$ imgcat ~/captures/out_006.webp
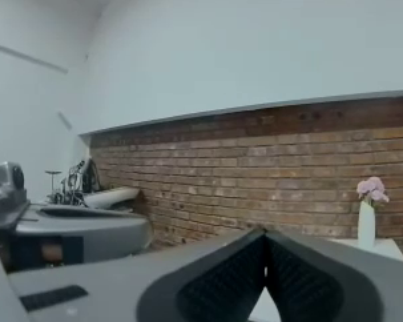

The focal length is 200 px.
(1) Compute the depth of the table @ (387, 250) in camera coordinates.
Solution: 54.1 cm
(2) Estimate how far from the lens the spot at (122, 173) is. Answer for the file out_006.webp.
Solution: 183.0 cm
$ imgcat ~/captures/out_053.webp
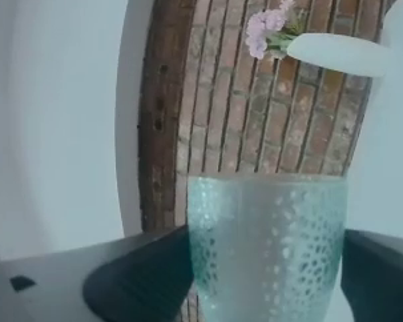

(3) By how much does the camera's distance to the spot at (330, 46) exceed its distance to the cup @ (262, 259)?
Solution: 20.9 cm
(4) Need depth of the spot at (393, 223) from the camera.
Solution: 15.5 cm
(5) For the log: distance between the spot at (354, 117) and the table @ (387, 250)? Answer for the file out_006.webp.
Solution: 61.6 cm
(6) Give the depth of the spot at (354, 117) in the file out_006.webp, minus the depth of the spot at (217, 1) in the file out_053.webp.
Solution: 25.0 cm
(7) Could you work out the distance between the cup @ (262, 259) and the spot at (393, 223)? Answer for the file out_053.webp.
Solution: 20.9 cm
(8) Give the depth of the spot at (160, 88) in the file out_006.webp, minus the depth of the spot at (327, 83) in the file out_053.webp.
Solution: 95.6 cm
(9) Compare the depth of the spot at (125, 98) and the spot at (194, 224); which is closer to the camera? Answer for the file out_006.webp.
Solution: the spot at (194, 224)
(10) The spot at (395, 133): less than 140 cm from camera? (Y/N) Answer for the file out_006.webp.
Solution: Y
